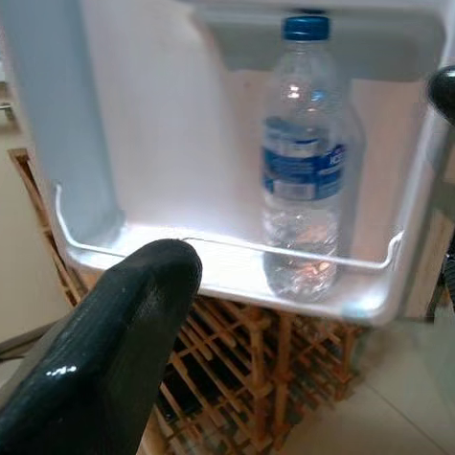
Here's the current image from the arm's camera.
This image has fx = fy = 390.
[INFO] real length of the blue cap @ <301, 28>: 0.03 m
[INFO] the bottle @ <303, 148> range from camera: 0.31 m
